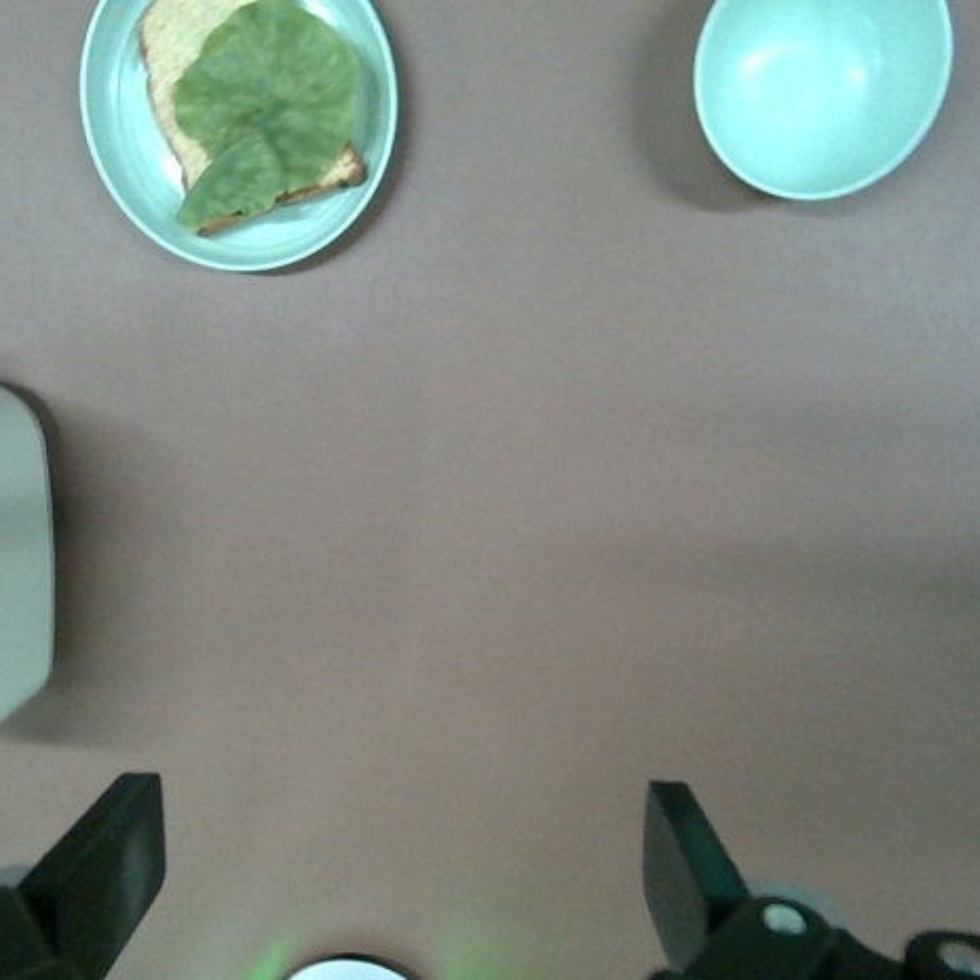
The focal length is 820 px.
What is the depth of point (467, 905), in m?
0.671
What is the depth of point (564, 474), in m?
0.569
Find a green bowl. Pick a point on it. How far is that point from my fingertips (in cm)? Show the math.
Where the fingertips would meet: pixel (405, 825), depth ≈ 16.4 cm
Green bowl: pixel (818, 93), depth ≈ 48.2 cm
Forward = object depth − fingertip depth = 48.2 − 16.4 = 31.8 cm
Right of the fingertips ≈ 22.5 cm
Down from the fingertips ≈ -31.3 cm
Total distance = √(forward² + right² + down²) = √(31.8² + 22.5² + (-31.3)²) = 50.0 cm
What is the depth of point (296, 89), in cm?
49.1
